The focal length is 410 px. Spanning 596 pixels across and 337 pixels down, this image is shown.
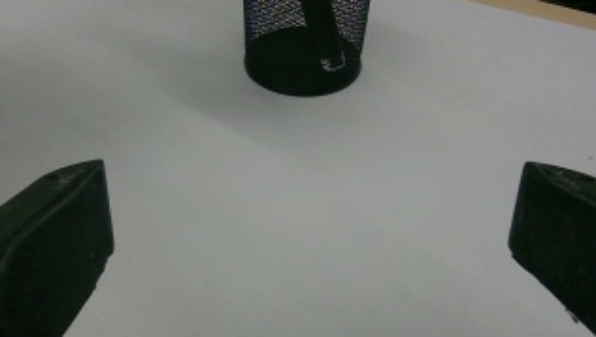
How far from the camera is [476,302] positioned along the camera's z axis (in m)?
0.178

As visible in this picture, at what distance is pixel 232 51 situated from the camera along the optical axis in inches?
11.90

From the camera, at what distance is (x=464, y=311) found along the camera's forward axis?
0.175 meters

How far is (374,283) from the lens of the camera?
181 mm

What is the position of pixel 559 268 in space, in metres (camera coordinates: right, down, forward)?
(0.049, 0.019, 0.080)

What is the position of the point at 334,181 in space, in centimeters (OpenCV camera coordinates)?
(1.9, 0.7, 21.9)

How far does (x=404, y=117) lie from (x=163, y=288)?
0.564 feet

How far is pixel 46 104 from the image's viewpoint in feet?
0.825

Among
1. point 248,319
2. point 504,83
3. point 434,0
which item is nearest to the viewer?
point 248,319

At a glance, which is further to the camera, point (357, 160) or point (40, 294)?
point (357, 160)

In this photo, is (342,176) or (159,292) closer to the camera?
(159,292)

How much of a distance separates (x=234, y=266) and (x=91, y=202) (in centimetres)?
11.3

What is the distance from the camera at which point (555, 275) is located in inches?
3.22

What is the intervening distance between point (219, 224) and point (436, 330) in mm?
104

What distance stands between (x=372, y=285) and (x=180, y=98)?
0.166 meters

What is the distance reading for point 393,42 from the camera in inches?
12.61

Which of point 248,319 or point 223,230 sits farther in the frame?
point 223,230

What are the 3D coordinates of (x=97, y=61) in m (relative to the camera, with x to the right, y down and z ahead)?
(-0.147, -0.079, 0.287)

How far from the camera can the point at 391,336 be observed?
6.55 inches

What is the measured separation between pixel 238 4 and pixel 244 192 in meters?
0.217

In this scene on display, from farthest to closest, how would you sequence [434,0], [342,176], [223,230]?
[434,0] > [342,176] > [223,230]

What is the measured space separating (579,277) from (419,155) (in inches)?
6.40

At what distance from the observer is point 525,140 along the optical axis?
0.249 m
